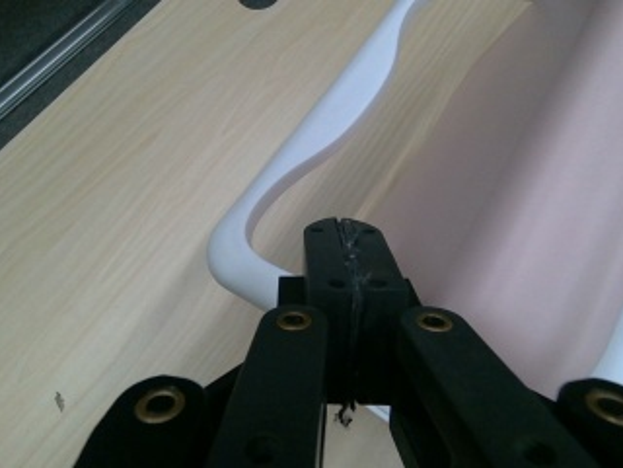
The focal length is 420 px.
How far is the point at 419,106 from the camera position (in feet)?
1.412

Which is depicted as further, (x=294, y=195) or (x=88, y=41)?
(x=88, y=41)

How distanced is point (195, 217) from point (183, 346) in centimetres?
11.5

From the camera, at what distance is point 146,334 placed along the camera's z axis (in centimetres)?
35.1

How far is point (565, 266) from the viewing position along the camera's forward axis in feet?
0.421

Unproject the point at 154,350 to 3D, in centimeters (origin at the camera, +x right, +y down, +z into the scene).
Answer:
(-13.0, 9.6, 34.6)

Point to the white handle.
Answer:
(320, 137)

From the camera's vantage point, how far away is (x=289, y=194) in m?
0.396

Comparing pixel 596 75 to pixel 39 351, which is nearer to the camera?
pixel 596 75

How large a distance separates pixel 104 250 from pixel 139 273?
4.1 cm

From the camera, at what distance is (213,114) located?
42.5 cm

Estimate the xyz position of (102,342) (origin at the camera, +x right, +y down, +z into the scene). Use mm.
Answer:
(-175, 90, 348)

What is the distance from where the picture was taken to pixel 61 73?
120.4 centimetres

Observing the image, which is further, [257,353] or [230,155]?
[230,155]

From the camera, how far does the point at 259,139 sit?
415 mm

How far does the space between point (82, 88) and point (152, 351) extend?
0.284m

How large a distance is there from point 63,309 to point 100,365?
2.38 inches

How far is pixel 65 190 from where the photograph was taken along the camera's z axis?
0.394 metres
